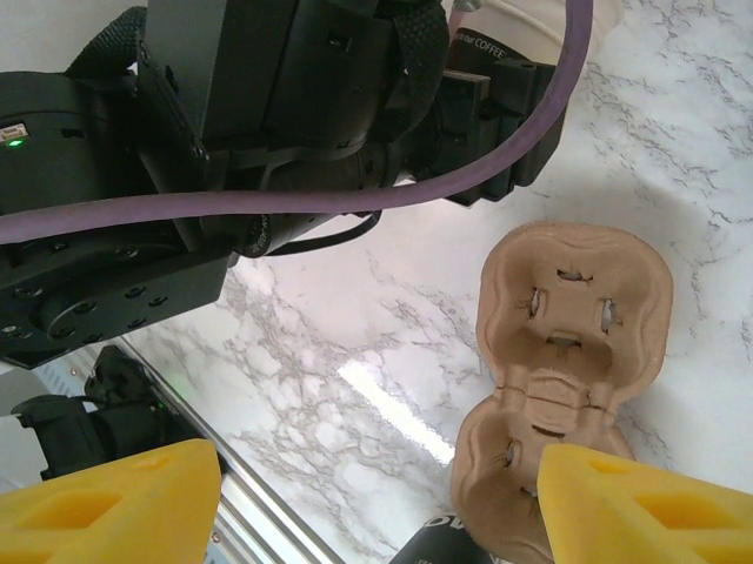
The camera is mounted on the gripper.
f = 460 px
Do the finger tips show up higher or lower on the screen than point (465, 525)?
higher
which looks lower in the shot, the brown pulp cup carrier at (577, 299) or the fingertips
the fingertips
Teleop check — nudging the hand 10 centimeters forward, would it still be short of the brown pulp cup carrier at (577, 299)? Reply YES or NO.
YES
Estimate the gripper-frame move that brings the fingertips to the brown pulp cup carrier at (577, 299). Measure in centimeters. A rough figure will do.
right: 13; down: 7; forward: 21
